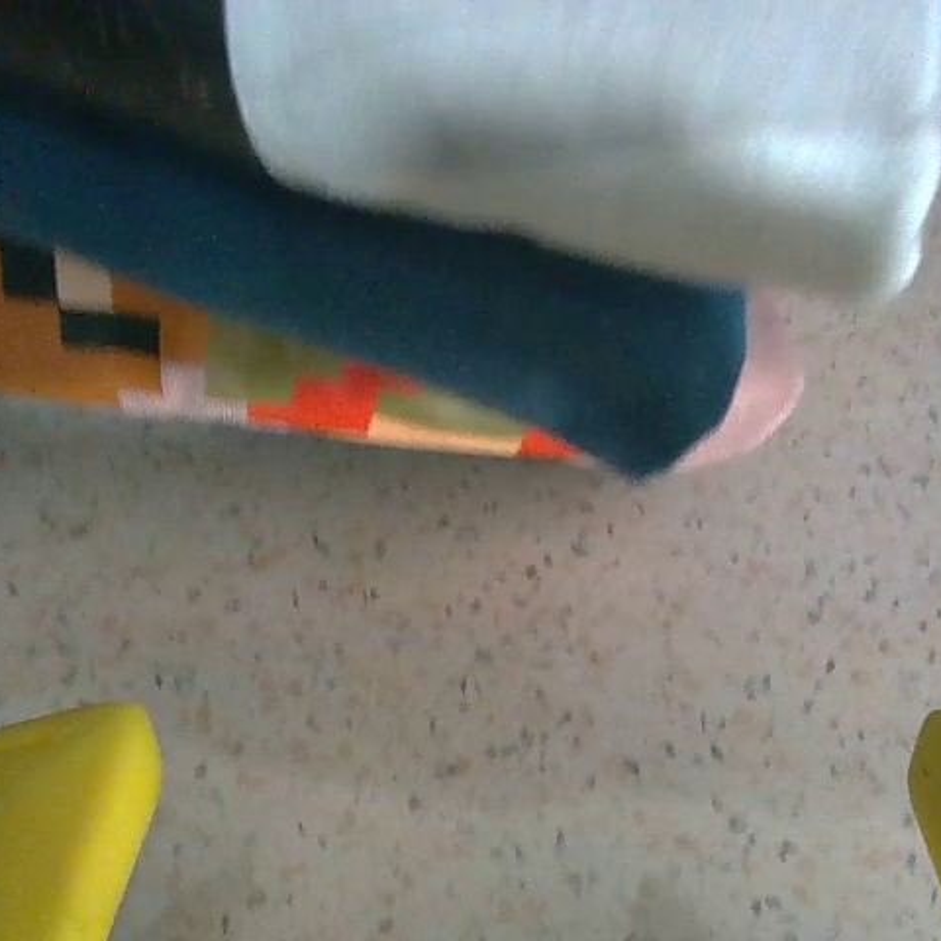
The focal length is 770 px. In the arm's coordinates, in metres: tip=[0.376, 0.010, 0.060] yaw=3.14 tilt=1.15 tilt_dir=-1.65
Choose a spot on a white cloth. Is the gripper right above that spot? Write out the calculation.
White cloth: at (724, 142)
Spot straight below the gripper: (487, 843)
Offset right in the image ≈ 0.006 m
Offset up in the image ≈ 0.029 m
Image right, in the arm's axes = (cos(yaw), sin(yaw)) = (cos(3.14), sin(3.14)) = (-1.000, 0.002)
Image up, in the arm's axes = (-sin(yaw), cos(yaw)) = (-0.002, -1.000)
Move = offset right × image right + offset up × image up = 0.006 × (-1.000, 0.002) + 0.029 × (-0.002, -1.000) = (-0.006, -0.029) m
Goal = tip + move = (0.376, 0.010) + (-0.006, -0.029) = (0.370, -0.019) m
Distance to move = √((-0.006)² + (-0.029)²) = 0.030 m
Lined up (within 0.02 m)? 0.030 ≥ 0.02, so no
